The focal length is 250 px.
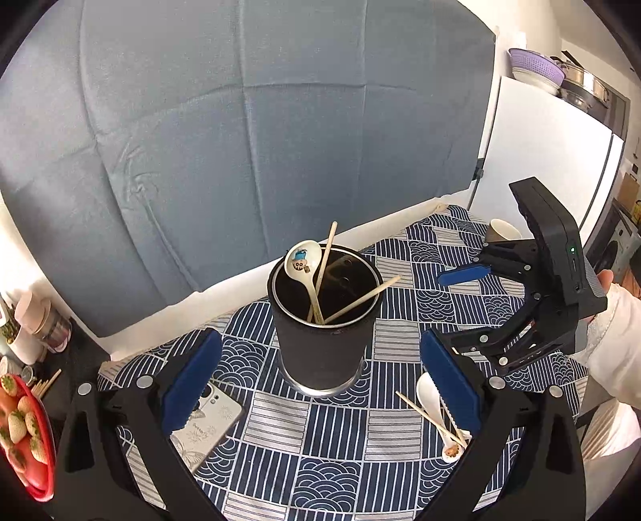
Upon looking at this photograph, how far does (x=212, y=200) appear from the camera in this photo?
315 mm

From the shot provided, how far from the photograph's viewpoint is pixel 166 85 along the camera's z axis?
0.608ft

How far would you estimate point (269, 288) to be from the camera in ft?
0.703

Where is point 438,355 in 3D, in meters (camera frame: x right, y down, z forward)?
(0.052, 0.041, 0.093)

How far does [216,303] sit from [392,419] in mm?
330

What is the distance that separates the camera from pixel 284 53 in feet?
0.770

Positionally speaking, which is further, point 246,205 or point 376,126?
point 376,126

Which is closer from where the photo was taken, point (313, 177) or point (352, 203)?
point (313, 177)

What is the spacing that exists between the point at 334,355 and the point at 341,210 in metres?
0.324

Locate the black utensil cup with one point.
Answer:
[323, 320]

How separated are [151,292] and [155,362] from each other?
11.4 centimetres

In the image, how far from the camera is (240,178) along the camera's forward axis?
12.59 inches

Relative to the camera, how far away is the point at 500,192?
723 millimetres

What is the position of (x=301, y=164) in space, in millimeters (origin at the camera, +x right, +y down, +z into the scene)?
(-28, -149, 360)

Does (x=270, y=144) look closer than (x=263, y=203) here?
Yes

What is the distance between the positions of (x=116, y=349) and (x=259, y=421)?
331 mm

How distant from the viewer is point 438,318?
374 mm

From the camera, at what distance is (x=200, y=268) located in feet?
1.216
